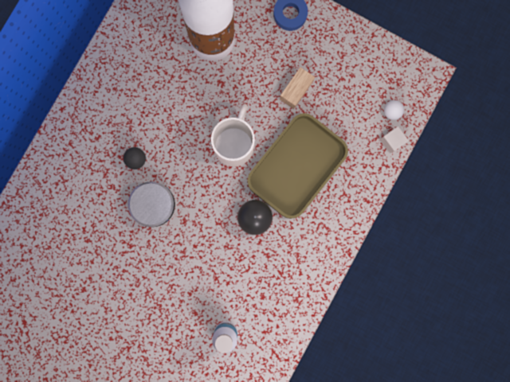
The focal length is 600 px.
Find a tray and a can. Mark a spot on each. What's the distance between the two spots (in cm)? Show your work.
Tray: pixel (297, 165), depth ≈ 115.5 cm
Can: pixel (151, 204), depth ≈ 111.3 cm
Difference across the image ≈ 28.4 cm
Depth difference = 115.5 - 111.3 = 4.2 cm
Total distance = √(difference across the image² + depth difference²) = √(28.4² + 4.2²) = 28.7 cm
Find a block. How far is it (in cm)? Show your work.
Location: (394, 140)
Edges: (385, 146), (403, 133)
Size in the image = √((403 - 385)² + (146 - 133)²) = 22 px
True size ≈ 4.1 cm
Distance = focal length × true size / size in the image = 600 × 4.1 / 22 = 111.8 cm
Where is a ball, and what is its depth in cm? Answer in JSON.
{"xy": [394, 110], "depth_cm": 113.2}
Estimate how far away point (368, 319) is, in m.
1.931
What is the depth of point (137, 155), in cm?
111.3
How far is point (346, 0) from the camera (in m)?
2.002
